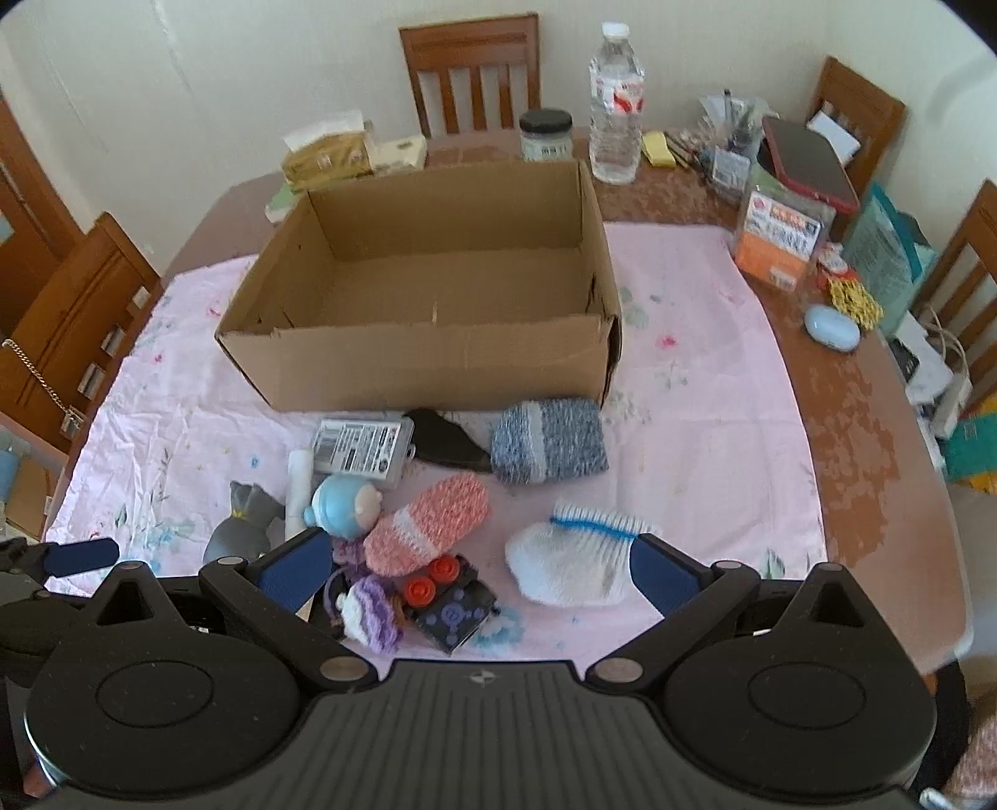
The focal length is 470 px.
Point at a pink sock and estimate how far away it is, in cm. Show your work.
Pixel: (444, 513)
Edges: (367, 563), (485, 490)
Apparent size = √((485 - 367)² + (563 - 490)²) = 139 px
Real size ≈ 8.3 cm
Distance from the camera = focal length · real size / apparent size = 470 · 8.3 / 139 = 28.1 cm
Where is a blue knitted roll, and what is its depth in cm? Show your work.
Pixel: (548, 440)
Edges: (490, 448), (601, 432)
Apparent size = √((601 - 490)² + (448 - 432)²) = 112 px
Real size ≈ 7.7 cm
Distance from the camera = focal length · real size / apparent size = 470 · 7.7 / 112 = 32.3 cm
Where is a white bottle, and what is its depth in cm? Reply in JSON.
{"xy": [614, 71], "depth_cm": 40.5}
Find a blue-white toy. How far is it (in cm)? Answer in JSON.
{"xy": [344, 507], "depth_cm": 29.3}
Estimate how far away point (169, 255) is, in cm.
160.8
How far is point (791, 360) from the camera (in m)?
0.356
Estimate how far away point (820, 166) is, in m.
0.279
